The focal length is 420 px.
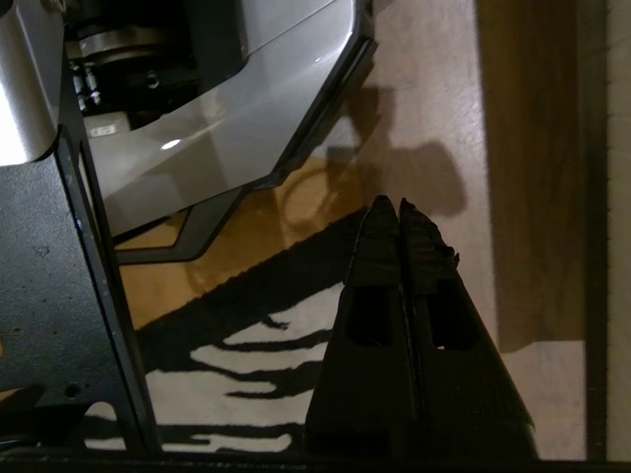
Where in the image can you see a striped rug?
(250, 368)

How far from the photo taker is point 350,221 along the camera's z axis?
1.994 ft

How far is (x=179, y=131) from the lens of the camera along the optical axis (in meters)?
0.375

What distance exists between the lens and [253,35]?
0.336m

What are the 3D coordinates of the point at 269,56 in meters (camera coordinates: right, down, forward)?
(-0.035, -0.141, 0.336)

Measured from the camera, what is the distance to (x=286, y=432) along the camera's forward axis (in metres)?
0.738

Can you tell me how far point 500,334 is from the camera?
0.601 metres

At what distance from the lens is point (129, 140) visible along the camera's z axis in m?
0.385

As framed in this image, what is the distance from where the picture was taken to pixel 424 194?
57.3cm

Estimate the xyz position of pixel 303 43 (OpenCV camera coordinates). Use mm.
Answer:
(-8, -148, 325)

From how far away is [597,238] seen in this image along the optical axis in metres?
0.527
